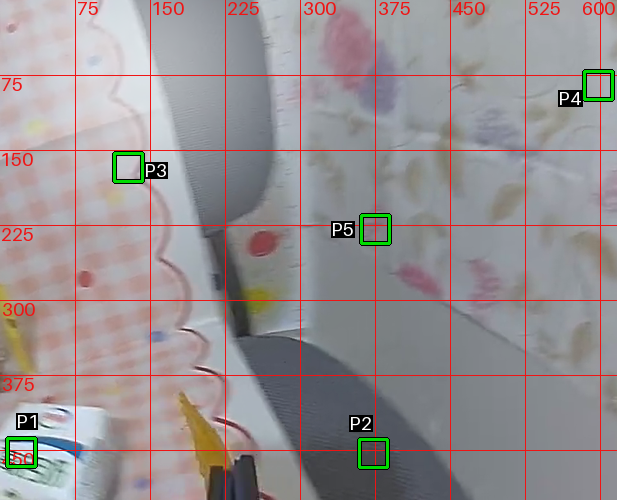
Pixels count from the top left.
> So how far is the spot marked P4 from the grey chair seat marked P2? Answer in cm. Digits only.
32.6
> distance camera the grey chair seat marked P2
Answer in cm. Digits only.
27.4
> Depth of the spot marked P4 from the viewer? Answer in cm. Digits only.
33.8
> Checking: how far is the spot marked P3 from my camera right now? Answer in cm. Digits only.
38.6
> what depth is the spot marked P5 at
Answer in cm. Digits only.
65.0
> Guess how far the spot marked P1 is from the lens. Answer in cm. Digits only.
23.5
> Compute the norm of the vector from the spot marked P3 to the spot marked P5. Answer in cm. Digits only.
35.1
